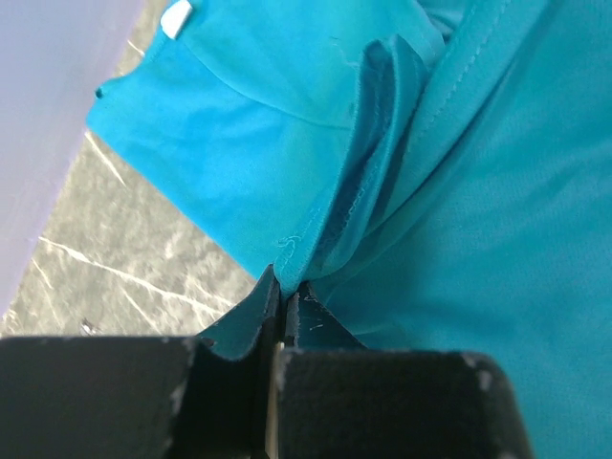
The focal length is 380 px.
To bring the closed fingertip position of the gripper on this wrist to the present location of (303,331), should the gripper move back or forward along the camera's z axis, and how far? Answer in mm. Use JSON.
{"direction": "back", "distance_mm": 65}

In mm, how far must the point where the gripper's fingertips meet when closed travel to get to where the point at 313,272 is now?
13

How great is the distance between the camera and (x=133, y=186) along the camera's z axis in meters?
0.271

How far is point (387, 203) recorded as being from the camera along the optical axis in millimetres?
156

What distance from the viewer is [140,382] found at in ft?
0.103

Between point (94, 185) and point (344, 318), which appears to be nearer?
point (344, 318)

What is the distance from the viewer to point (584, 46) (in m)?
0.149

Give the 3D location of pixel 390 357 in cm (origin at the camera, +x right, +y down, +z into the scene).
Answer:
(0.8, 1.1, 3.3)

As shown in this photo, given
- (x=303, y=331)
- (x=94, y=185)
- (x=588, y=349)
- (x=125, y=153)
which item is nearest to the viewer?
(x=303, y=331)

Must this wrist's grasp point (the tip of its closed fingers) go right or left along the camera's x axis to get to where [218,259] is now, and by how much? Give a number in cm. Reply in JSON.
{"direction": "left", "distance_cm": 4.8}

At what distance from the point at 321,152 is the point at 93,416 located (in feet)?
0.587

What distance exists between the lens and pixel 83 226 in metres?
0.284

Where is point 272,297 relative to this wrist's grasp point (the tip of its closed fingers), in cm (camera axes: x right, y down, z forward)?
(-0.3, 0.1, -4.2)

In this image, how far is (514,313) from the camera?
14.8cm

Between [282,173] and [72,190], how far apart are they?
19.3cm

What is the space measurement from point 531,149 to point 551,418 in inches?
4.10

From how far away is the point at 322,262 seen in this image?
0.142 meters

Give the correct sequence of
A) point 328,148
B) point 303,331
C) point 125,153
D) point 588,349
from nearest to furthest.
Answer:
point 303,331 < point 588,349 < point 328,148 < point 125,153

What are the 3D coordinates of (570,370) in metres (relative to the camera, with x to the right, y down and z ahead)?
(0.100, 0.052, 0.139)

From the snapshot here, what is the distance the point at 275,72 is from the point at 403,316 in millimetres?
154

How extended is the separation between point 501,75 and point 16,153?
12.32 inches

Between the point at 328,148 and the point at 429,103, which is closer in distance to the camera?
the point at 429,103

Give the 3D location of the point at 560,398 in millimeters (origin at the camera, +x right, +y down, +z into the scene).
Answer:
(96, 63, 139)

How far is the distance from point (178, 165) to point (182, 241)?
0.049 meters

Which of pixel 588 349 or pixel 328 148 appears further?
pixel 328 148

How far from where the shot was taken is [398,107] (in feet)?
0.438

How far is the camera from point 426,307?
160 mm
